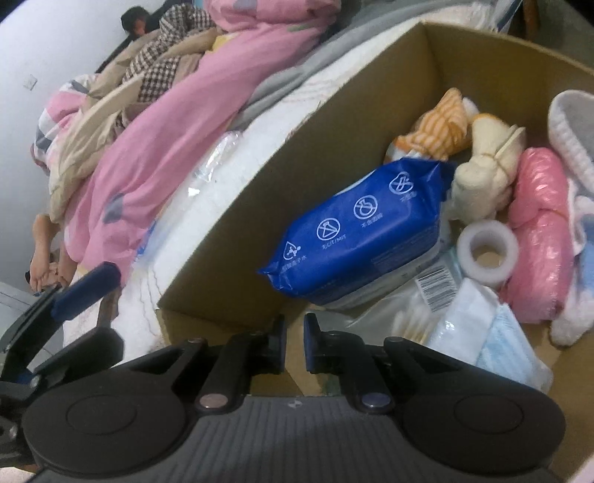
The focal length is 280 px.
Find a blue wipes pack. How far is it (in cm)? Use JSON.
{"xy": [364, 227], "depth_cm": 14.8}
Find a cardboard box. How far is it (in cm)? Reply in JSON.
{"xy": [334, 123], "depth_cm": 16.8}
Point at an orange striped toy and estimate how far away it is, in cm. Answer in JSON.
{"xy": [438, 130], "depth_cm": 18.2}
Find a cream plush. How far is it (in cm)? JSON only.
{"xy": [486, 175], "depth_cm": 14.0}
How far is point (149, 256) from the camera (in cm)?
27.0
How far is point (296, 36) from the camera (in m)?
0.311
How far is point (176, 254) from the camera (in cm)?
23.6
